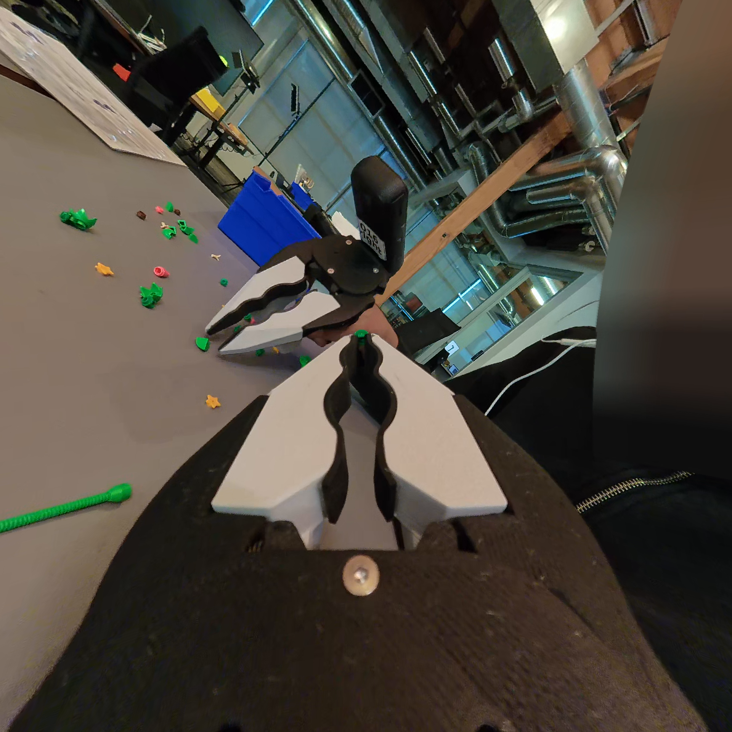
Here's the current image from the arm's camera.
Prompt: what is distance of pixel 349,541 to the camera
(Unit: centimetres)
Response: That's 21.5 cm.

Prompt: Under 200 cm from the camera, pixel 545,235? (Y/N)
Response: N

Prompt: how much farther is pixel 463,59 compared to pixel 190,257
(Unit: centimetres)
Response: Roughly 306.0 cm.

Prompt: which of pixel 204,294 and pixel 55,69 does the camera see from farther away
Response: It's pixel 55,69.

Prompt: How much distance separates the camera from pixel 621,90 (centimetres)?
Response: Approximately 229.7 cm.

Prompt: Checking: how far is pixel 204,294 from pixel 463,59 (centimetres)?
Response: Close to 469.8 cm.

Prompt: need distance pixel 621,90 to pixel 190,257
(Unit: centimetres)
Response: 347.0 cm or so.

